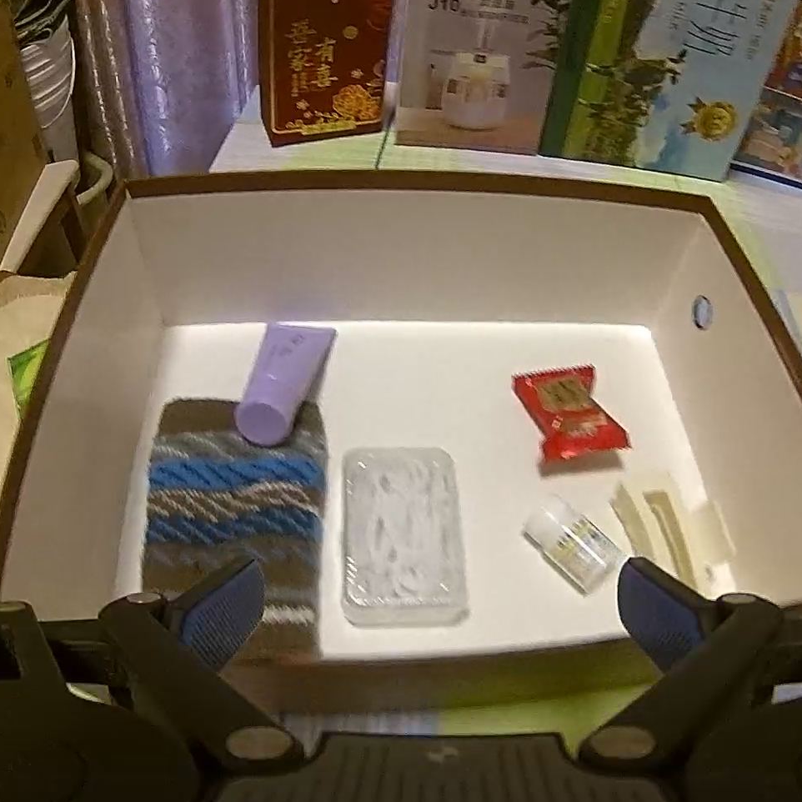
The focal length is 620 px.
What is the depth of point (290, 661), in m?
0.165
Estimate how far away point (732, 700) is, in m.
0.069
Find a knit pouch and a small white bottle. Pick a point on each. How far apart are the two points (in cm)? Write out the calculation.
Knit pouch: pixel (237, 503), depth: about 28.9 cm
Small white bottle: pixel (570, 548), depth: about 29.5 cm
Difference in the image plane: about 16.4 cm
Depth difference = 29.5 - 28.9 = 0.6 cm
Total distance = sqrt(difference in the image plane^2 + depth difference^2) = sqrt(16.4^2 + 0.6^2) = 16.4 cm
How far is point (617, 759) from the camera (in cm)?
5.7
